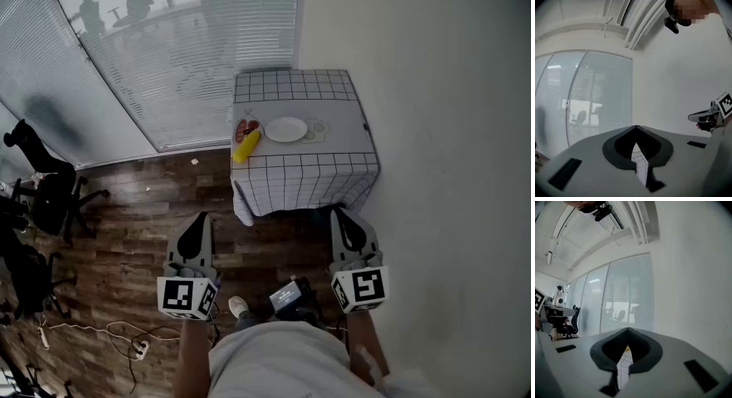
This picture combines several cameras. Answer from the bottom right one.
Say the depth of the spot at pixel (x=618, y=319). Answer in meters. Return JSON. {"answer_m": 1.02}
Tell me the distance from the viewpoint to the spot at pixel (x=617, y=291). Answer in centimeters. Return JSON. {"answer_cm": 113}
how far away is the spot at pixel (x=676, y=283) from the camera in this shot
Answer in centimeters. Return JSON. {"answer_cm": 83}
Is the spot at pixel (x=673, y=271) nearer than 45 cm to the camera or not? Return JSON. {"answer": false}
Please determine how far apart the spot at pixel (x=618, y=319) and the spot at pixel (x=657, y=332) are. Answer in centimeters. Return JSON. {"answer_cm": 67}
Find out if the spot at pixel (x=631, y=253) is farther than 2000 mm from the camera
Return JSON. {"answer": false}
